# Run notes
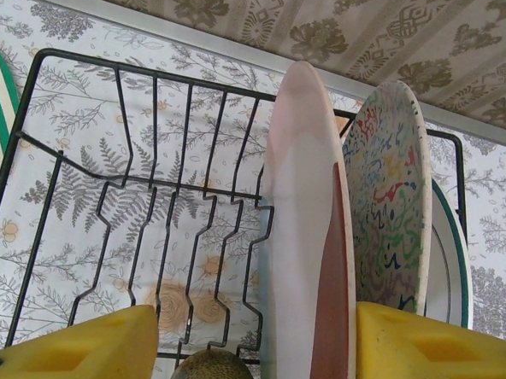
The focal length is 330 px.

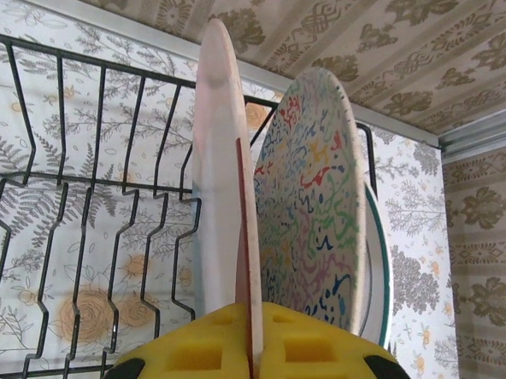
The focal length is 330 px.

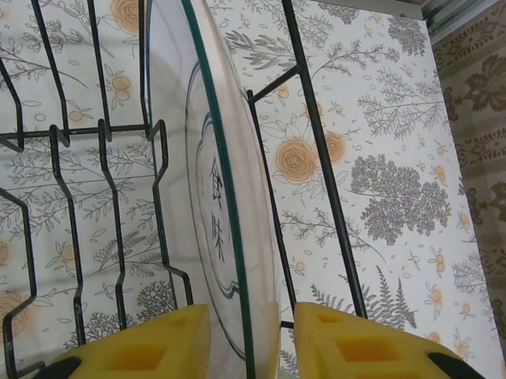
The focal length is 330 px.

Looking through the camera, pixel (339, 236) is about 16.6cm away.
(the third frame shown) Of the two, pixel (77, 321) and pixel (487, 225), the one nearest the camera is pixel (77, 321).
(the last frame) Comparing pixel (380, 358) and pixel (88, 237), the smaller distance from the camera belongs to pixel (380, 358).
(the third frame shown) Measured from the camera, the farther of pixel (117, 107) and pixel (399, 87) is pixel (399, 87).
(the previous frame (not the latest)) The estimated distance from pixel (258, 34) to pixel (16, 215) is 30.6cm.
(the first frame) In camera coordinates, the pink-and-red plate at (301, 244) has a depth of 15.7cm.
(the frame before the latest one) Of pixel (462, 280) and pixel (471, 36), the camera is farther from pixel (462, 280).
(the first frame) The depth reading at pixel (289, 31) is 37.7cm.
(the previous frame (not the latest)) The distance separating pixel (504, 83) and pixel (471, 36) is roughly 12.0cm.
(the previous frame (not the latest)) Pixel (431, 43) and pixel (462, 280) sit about 37.5cm from each other.
